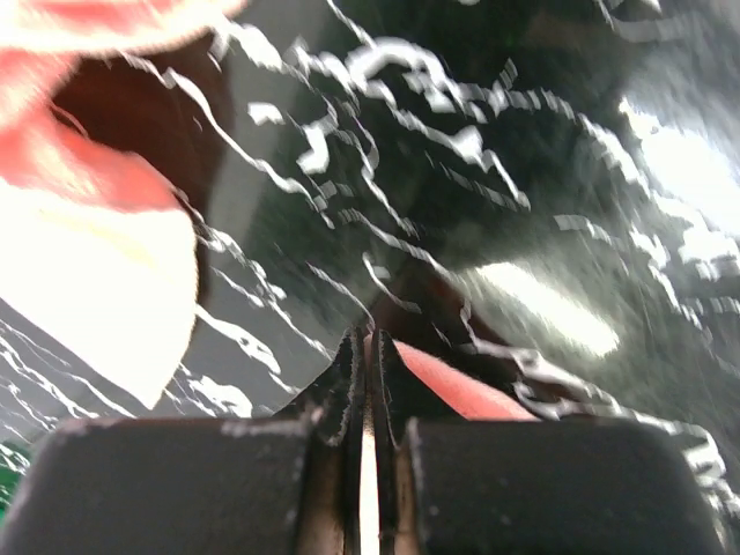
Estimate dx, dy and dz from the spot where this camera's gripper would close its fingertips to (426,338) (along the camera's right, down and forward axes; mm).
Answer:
(22, 2, 28)

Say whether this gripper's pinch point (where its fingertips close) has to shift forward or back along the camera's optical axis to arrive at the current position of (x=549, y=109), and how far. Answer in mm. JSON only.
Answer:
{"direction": "back", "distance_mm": 30}

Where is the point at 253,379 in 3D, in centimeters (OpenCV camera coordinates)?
(-6.2, 5.0, 23.2)

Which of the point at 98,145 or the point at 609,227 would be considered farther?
the point at 98,145

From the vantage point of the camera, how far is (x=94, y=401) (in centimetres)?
31.3

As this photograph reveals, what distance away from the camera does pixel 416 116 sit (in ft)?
0.433

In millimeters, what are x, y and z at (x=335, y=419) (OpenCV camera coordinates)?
(-7, 23, 78)

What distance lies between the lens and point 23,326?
28.8 centimetres

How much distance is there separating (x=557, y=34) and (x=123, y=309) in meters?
0.222

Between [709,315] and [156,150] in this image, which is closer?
[709,315]

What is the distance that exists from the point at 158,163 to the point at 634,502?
187 mm

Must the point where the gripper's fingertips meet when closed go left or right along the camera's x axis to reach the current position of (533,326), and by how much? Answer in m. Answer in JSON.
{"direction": "right", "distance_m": 0.057}

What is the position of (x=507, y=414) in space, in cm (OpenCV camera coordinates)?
(5.1, 5.1, 17.4)

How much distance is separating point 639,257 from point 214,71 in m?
0.145

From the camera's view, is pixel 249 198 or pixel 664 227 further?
pixel 249 198

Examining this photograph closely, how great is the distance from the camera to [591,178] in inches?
4.92

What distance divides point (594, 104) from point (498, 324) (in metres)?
0.077

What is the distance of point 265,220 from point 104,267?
94mm

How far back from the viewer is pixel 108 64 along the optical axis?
0.158 m

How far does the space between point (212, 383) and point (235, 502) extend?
23.4 cm

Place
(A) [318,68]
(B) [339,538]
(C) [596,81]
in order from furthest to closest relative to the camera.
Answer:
(A) [318,68] > (C) [596,81] > (B) [339,538]

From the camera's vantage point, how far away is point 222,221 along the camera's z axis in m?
0.180

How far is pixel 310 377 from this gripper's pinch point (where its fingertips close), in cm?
7.6

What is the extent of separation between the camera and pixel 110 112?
0.170m

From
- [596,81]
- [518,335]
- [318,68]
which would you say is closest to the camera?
[596,81]

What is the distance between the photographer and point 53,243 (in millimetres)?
211

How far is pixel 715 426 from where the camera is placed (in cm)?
15.4
